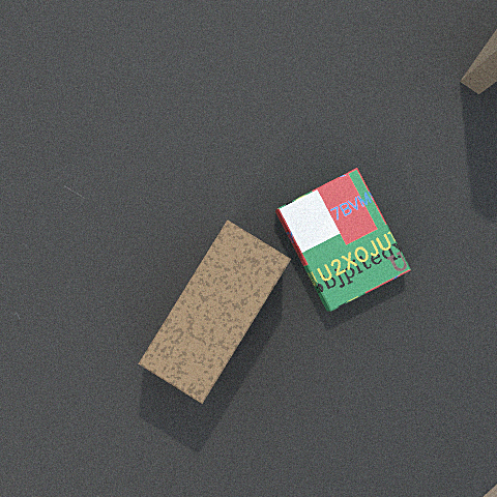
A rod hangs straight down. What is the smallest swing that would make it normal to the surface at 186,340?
About 0°
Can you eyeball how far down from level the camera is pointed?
About 85°
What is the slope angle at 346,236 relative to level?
About 0°
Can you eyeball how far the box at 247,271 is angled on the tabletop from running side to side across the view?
About 58°
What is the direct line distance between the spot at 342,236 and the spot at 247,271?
About 6.3 centimetres
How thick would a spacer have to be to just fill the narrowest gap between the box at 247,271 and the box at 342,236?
About 0.9 centimetres
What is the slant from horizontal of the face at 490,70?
About 90°
